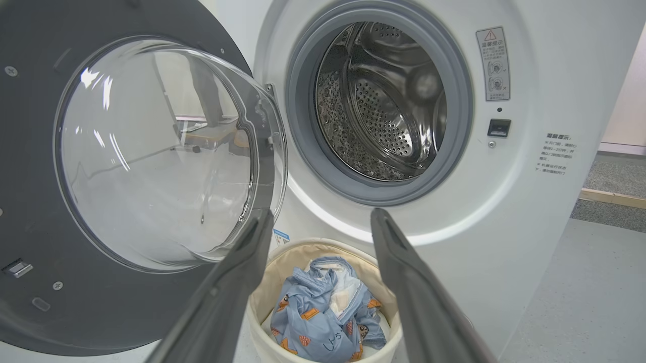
**Question:** is pixel <525, 68> further away than 200 mm from cam
True or false?
**Answer:** True

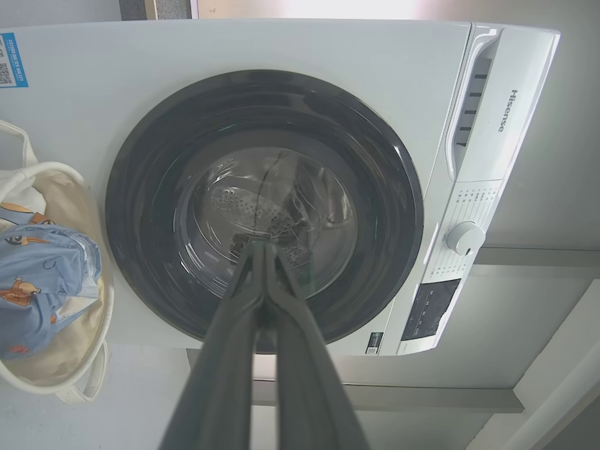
**Question:** is pixel <79, 264> further away than 600 mm from cam
True or false?
**Answer:** False

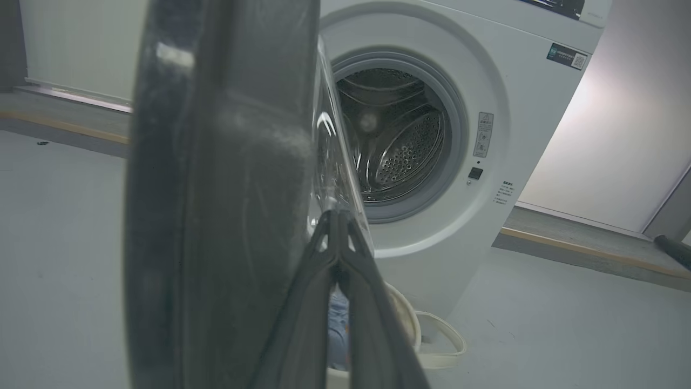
**Question:** is pixel <499, 262> further away than 3000 mm from cam
True or false?
**Answer:** False

